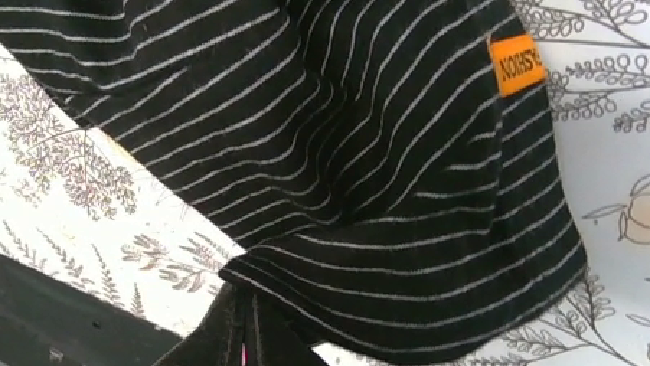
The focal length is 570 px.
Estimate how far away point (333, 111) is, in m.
0.144
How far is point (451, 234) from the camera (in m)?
0.123
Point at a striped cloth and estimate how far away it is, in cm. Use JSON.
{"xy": [274, 32], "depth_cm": 13.2}
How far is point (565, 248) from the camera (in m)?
0.134
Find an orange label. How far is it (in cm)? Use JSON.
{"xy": [518, 64], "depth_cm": 12.0}
